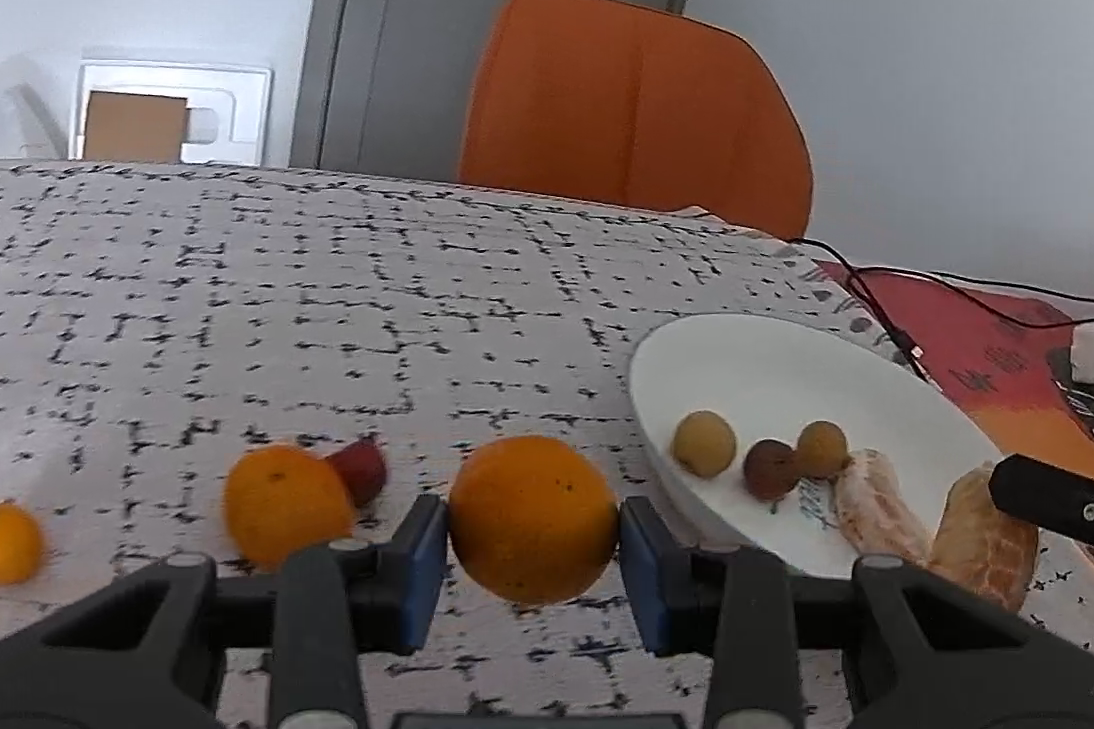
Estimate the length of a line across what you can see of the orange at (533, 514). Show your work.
True size ≈ 3.4 cm
Edges: (525, 435), (543, 605)
Apparent size = √((543 − 525)² + (605 − 435)²) = 171 px
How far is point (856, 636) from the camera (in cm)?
8.5
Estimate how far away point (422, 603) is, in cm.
10.6
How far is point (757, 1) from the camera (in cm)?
144.2
